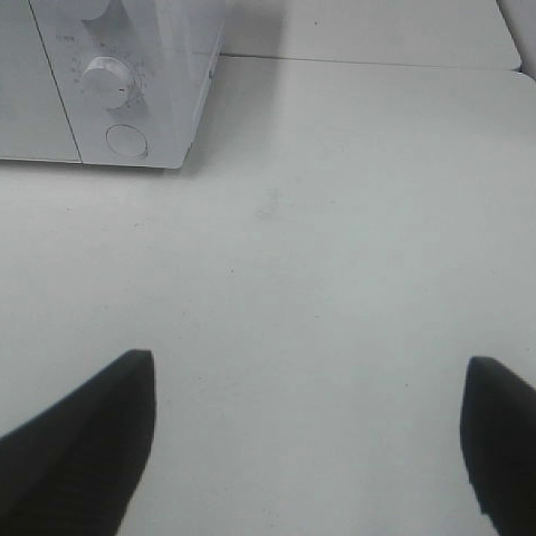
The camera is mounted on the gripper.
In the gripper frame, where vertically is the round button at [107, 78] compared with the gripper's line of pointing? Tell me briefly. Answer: Should be 3.8 cm up.
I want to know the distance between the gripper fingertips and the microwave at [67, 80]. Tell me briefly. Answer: 43.0 cm.
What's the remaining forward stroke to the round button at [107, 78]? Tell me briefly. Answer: The round button at [107, 78]: 36.1 cm.
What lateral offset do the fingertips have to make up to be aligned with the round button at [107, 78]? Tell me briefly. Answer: About 15.5 cm left.
